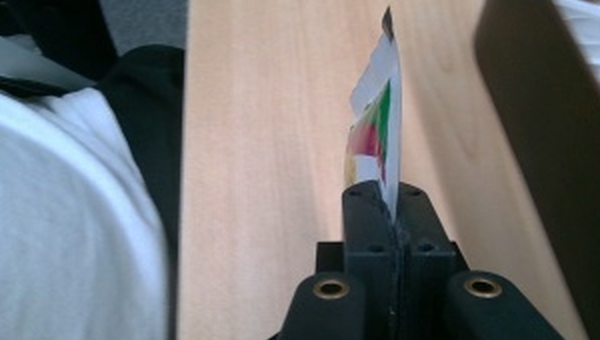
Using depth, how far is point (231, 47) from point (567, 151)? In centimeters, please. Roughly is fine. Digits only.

16

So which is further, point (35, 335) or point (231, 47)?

point (231, 47)

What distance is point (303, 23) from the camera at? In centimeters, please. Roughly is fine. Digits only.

23

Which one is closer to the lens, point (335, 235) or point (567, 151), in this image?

point (567, 151)

